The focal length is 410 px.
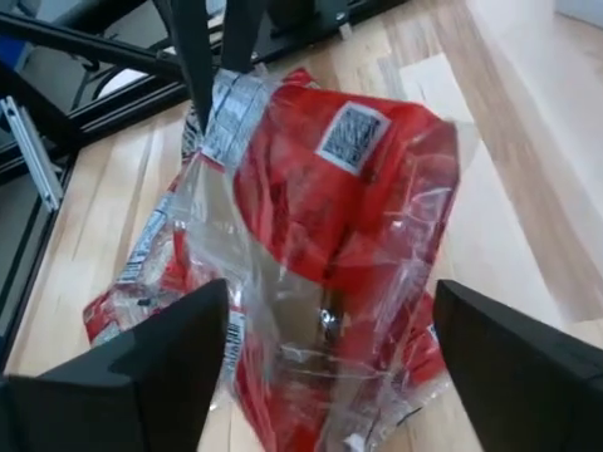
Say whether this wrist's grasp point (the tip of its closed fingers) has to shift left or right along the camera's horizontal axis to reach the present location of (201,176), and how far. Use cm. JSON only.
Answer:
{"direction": "left", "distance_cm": 3.9}

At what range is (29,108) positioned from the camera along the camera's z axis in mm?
513

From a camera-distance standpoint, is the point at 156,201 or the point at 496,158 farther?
the point at 156,201

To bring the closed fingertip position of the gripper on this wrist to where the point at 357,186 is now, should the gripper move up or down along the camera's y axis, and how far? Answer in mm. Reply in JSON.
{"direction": "up", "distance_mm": 30}

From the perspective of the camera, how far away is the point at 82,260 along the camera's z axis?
44.4 cm

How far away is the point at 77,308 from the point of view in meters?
0.407

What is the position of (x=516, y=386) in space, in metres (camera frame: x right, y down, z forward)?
(0.038, 0.029, 0.073)

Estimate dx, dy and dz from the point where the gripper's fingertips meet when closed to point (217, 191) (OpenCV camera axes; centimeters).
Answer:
(-3.4, -3.0, 1.5)

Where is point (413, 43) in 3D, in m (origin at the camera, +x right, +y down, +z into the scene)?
(0.110, -0.178, 0.399)

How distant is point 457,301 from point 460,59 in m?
0.333

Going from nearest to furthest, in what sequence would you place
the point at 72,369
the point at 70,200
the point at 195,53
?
the point at 72,369, the point at 195,53, the point at 70,200

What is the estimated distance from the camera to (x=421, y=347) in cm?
24.1

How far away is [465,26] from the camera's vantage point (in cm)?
38.1

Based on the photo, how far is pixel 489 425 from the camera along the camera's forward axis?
0.081 meters

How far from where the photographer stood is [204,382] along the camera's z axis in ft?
0.282

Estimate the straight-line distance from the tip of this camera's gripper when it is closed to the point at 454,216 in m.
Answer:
0.199

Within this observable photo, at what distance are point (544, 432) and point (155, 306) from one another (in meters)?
0.326

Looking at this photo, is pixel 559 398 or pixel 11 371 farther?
pixel 11 371

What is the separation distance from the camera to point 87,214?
19.19 inches

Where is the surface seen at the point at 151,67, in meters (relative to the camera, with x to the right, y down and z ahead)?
(-0.180, -0.191, 0.485)

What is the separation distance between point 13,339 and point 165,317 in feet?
1.497

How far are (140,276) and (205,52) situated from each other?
0.916 feet

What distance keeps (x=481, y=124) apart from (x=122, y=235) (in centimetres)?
36.4

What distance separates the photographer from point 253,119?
12.0 centimetres

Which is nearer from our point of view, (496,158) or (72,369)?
(72,369)

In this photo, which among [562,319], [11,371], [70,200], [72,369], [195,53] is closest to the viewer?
[72,369]

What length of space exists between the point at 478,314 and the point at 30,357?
1.485ft
